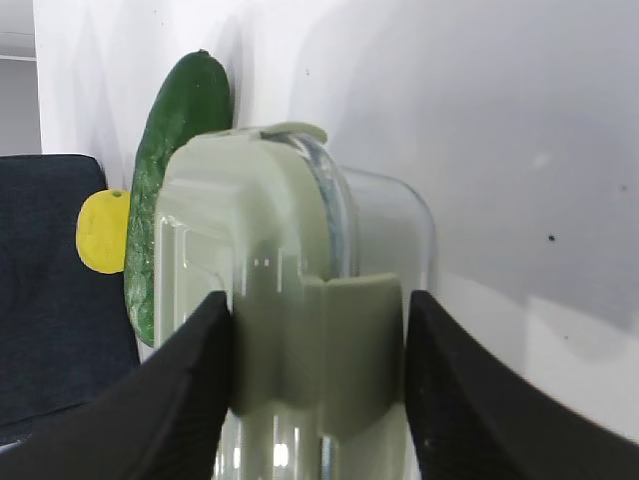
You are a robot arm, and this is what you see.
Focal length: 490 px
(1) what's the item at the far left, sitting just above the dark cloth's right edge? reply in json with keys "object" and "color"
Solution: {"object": "lemon", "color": "yellow"}
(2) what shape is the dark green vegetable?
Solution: long and rounded at the ends
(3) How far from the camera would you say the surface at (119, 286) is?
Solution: Maybe 17.3in.
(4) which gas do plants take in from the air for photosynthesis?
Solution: carbon dioxide
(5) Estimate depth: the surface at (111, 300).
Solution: 17.1in, roughly.
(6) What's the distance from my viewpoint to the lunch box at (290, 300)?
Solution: 3.9in from the camera.
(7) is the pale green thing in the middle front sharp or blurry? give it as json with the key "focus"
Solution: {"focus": "blurry"}
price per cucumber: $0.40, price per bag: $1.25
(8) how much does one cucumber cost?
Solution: $0.40
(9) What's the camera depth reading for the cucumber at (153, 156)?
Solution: It's about 9.8in away.
